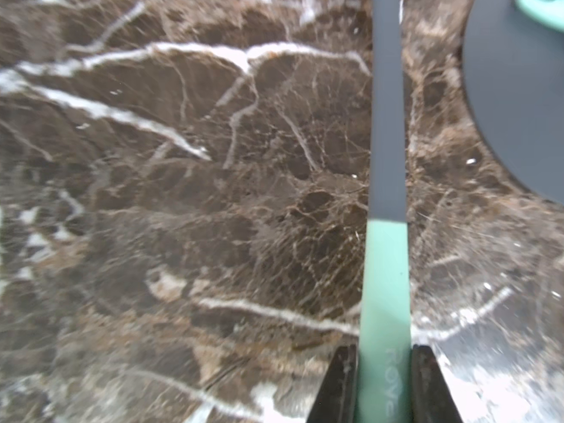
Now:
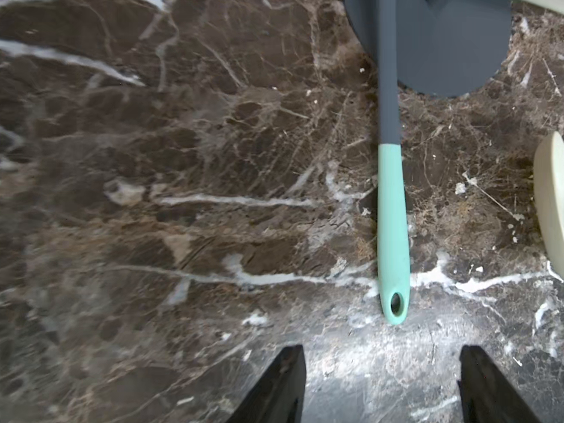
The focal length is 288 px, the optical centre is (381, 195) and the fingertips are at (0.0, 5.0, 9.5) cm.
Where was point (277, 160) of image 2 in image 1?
[341, 270]
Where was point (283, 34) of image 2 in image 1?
[376, 109]
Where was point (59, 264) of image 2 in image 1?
[85, 356]
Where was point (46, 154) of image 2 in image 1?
[100, 228]
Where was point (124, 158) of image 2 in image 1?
[172, 243]
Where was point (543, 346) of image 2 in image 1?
out of view
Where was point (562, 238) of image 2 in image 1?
out of view
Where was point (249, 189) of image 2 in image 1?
[300, 303]
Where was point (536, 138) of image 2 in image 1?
out of view
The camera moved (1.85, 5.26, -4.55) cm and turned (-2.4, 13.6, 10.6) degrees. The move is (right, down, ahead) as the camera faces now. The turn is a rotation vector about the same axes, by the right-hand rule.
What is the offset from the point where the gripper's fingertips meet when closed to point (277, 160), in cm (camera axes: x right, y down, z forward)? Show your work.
Match in image 1: (341, 270)
Lens distortion: small
Corrected for the turn = (341, 270) rotated by (2.4, -13.6, -10.6) degrees = (283, 274)
Shift in y = 274 - 160 = 114 px
Pixels from centre = 274 - 195 = 79 px
Depth = (focal length * move down - pixels from centre * move ahead) / shift = (288 * 5.26 - 79 * (-4.55)) / 114 = (1514.88 - (-359.45)) / 114 = 1874.33 / 114 = 16.4 cm
Right of the camera = (x - centre x) * depth / focal length = (277 - 381) * 16.4 / 288 = -5.9 cm
Down from the camera = (y - centre y) * depth / focal length = (160 - 195) * 16.4 / 288 = -2.0 cm
Offset = (right, down, depth) - fingertips = (-5.9, -2.0, 16.4) - (0.0, 5.0, 9.5) = (-5.9, -7.0, 6.9) cm
Would the fingertips close on that exact spot? no
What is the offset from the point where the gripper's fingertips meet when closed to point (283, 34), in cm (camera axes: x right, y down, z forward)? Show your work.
Match in image 1: (376, 109)
Lens distortion: small, but non-square pixels can throw off triangulation
Depth by eye ~ 18.0 cm
Right of the camera ~ -6.1 cm
Down from the camera ~ -9.4 cm
Offset = (right, down, depth) - fingertips = (-6.1, -9.4, 18.0) - (0.0, 5.0, 9.5) = (-6.1, -14.4, 8.5) cm
Would the fingertips close on that exact spot? no
